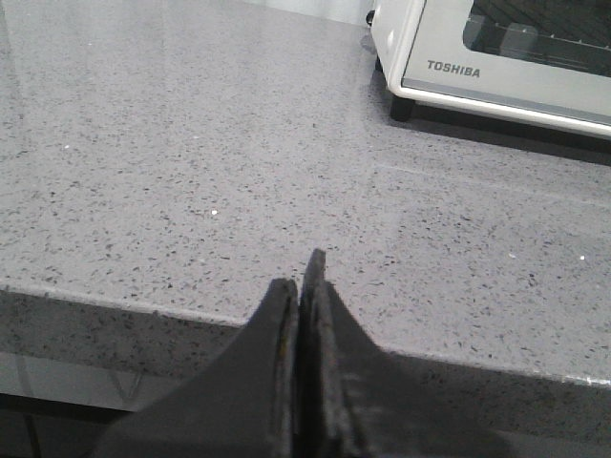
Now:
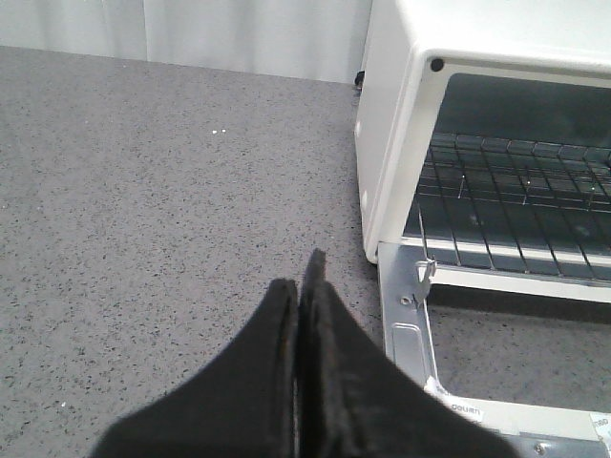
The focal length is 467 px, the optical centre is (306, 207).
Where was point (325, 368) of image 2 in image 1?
on the gripper
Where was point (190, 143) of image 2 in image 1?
[204, 30]
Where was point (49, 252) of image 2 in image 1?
[56, 63]
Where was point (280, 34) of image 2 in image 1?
out of view
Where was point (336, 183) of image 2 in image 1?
[350, 72]
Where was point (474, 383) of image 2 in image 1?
[501, 192]
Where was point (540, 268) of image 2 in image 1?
[564, 109]
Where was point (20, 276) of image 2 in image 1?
[25, 71]
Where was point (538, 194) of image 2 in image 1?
hidden
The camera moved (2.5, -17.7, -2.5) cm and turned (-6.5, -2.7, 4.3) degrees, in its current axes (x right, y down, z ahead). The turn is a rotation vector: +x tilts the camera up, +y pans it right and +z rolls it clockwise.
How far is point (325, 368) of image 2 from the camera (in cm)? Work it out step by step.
In image 1: it moves with the camera, so can't triangulate
Estimated depth: about 8.0 cm
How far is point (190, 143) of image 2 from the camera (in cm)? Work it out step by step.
In image 1: (204, 30)
Lens distortion: small
Without the rotation = (204, 30) rotated by (6.5, 2.7, -4.3) degrees = (207, -24)
Parallax in y = -24 - 143 = -167 px
Pixels from centre = -24 - 207 = -231 px
Depth = (focal length * move down - pixels from centre * move ahead) / parallax = (467 * (-17.7) - (-231) * (-2.5)) / (-167) = (-8265.9 - 577.5) / (-167) = -8843.4 / (-167) = 53.0 cm
